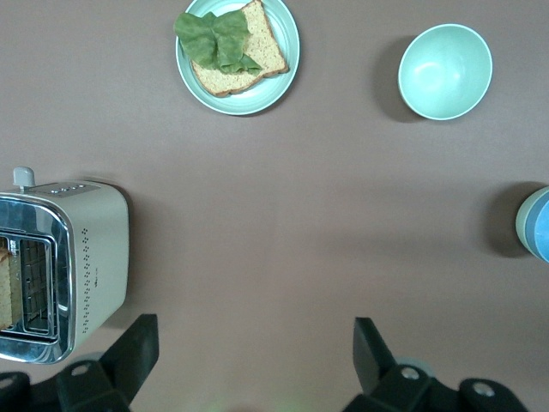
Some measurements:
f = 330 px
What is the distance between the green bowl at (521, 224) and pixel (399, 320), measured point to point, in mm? 264 mm.
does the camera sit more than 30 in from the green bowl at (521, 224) No.
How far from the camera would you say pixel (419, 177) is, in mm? 573 mm.
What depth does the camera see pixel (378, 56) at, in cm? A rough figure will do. 54 cm.
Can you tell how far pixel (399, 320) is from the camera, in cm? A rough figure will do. 62 cm.
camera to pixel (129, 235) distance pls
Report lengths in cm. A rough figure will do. 63 cm.
